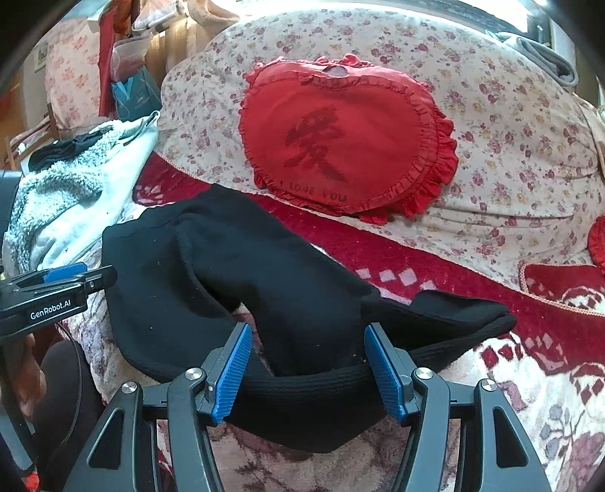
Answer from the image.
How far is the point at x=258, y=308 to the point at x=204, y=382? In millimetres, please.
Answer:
Around 128 mm, point to point.
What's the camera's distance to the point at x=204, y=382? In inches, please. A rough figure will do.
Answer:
3 in from the camera.
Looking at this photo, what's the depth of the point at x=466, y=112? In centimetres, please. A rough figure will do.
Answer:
33 cm or so.
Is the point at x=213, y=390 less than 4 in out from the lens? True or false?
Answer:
True
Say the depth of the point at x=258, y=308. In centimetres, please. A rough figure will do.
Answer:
Close to 20 cm.
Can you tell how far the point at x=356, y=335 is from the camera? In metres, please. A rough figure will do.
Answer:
0.18 m or so.
